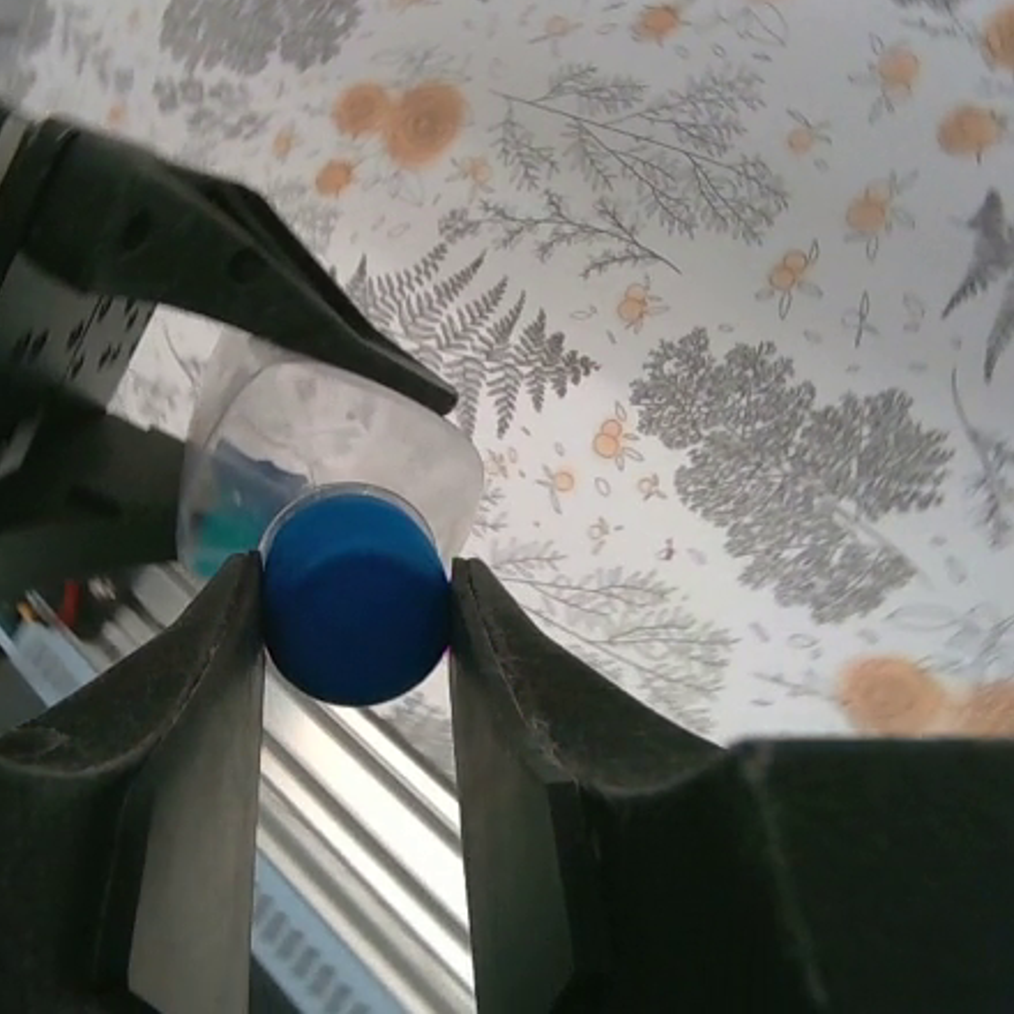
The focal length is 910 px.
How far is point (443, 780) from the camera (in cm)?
40.3
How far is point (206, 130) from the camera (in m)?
0.541
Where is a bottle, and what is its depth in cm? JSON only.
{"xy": [314, 466], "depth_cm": 16.6}
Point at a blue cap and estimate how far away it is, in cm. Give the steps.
Position in the image: (356, 588)
Edge pixels: (357, 492), (357, 706)
Span in the image = 706 - 492 = 214 px
Actual span ≈ 3.2 cm
Depth = focal length × actual span / span in the image = 910 × 3.2 / 214 = 13.6 cm
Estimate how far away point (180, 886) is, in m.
0.079
